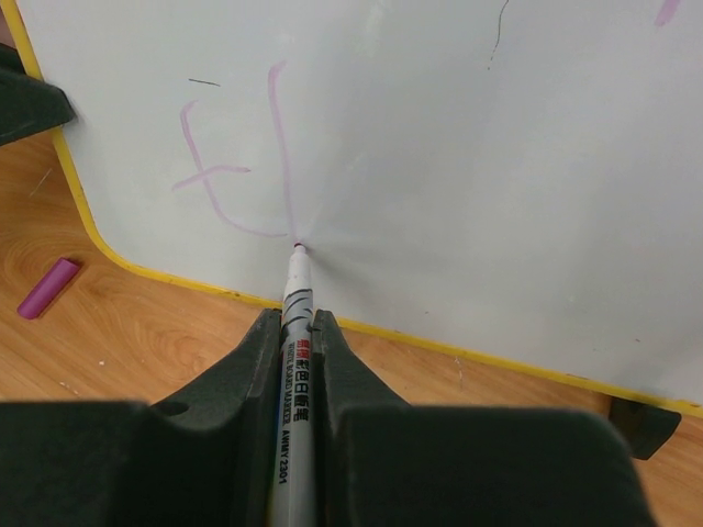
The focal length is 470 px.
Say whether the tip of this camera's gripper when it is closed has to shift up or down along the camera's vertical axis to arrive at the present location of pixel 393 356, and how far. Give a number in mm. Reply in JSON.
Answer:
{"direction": "down", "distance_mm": 28}

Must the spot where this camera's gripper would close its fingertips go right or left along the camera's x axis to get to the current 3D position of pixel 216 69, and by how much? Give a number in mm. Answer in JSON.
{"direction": "left", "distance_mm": 28}

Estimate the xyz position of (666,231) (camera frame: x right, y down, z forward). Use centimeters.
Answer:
(9.6, -1.0, 15.1)

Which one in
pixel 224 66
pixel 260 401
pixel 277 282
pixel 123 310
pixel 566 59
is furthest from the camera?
pixel 123 310

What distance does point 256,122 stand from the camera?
0.521ft

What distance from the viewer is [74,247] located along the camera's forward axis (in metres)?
0.27

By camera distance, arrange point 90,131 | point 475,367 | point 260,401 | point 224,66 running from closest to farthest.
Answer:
1. point 260,401
2. point 224,66
3. point 90,131
4. point 475,367

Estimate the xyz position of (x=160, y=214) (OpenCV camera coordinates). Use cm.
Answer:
(-8.1, -2.1, 19.5)

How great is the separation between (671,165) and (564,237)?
3.6 cm

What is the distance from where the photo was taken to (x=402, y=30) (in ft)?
0.43

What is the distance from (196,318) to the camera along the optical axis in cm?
25.5

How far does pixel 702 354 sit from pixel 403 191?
0.12 meters

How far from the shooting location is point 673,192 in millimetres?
142

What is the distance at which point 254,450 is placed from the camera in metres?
0.08

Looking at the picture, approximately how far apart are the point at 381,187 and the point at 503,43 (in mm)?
58

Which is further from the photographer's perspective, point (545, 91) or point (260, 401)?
point (545, 91)

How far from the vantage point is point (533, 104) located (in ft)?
0.45

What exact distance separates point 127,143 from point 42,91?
0.03m

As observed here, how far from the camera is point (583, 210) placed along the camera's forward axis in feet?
0.50

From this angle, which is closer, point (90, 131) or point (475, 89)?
point (475, 89)

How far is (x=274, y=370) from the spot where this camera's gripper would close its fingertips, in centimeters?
4.2

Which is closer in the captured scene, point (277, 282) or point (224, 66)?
point (224, 66)

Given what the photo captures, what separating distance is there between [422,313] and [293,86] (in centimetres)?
10.4

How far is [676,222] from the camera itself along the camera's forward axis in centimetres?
14.8

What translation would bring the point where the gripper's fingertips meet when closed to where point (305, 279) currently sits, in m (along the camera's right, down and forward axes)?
(0.000, -0.013, 0.013)

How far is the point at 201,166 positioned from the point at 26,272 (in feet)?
0.57

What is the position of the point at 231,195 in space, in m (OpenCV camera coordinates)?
(-0.047, -0.026, 0.181)
